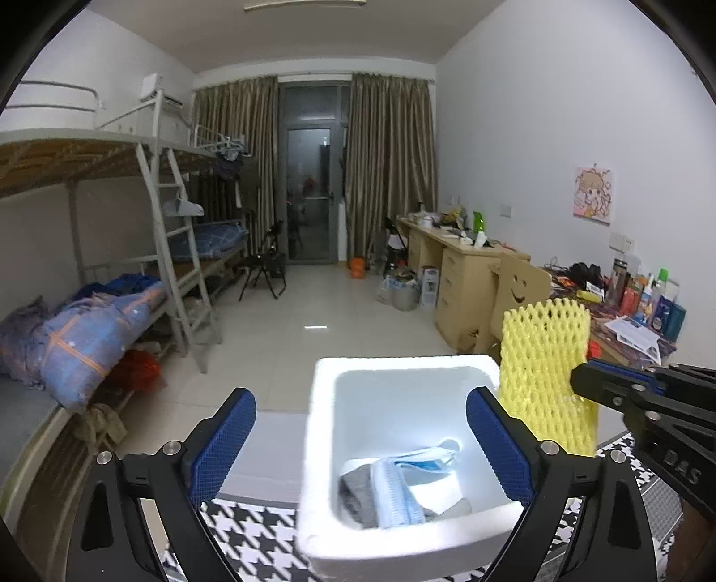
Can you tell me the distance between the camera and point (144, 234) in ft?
7.146

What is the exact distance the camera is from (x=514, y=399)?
0.433 ft

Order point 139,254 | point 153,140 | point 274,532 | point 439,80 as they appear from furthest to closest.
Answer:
point 439,80 > point 139,254 > point 153,140 > point 274,532

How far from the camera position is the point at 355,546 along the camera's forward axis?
0.327ft

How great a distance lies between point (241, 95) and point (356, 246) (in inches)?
106.07

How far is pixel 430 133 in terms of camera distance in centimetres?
302.8

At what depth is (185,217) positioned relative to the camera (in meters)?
1.474

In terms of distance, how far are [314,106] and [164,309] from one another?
3.165 meters

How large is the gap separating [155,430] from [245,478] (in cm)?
129.5

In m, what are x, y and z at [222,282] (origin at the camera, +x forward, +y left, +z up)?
(2.700, 1.488, 0.316)

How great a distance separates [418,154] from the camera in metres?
3.150

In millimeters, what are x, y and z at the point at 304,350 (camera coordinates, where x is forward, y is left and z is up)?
(1892, 387, -274)

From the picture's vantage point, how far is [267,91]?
8.382 ft

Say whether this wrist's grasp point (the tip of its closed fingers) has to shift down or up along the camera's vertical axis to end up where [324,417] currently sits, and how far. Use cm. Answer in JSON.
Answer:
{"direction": "down", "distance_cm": 4.0}

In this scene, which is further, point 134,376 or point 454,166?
point 454,166

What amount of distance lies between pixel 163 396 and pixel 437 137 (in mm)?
3999

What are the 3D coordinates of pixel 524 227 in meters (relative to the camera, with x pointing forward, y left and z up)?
(1.708, -1.209, 0.623)

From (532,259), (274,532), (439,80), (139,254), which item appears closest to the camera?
(274,532)

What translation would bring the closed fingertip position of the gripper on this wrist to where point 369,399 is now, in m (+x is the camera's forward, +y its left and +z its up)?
(0.118, -0.009, -0.047)

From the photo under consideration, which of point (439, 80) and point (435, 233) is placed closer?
point (435, 233)

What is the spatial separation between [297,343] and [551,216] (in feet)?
6.516

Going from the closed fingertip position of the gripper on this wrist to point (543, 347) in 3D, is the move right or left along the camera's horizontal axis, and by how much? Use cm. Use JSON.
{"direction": "right", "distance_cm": 11.0}

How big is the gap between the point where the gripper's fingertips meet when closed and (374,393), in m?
0.124

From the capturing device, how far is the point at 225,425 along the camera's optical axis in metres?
0.084

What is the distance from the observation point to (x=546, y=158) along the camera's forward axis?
131.2cm

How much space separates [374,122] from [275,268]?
2.256 m

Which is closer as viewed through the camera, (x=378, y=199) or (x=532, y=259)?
(x=532, y=259)
